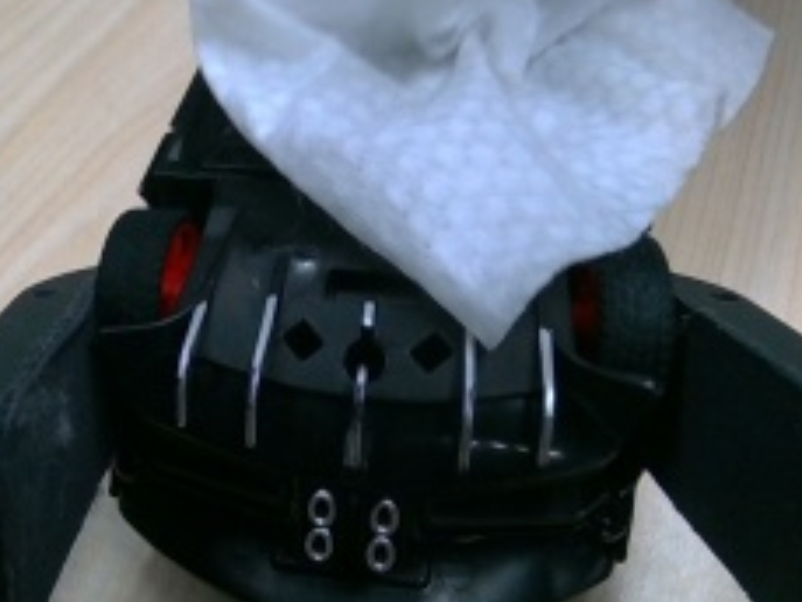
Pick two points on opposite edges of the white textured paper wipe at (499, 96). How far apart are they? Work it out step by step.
Physical span: about 6.6 cm
Opposite edges: (218, 96), (744, 96)
Apparent span = 744 - 218 = 526 px
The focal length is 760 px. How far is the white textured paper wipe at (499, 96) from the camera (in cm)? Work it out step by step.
Depth = focal length * physical span / apparent span = 760 * 6.6 / 526 = 9.5 cm
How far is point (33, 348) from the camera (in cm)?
7.4
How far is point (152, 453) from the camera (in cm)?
8.4
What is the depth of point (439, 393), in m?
0.074
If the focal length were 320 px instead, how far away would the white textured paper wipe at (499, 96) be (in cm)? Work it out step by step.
Depth = focal length * physical span / apparent span = 320 * 6.6 / 526 = 4.0 cm
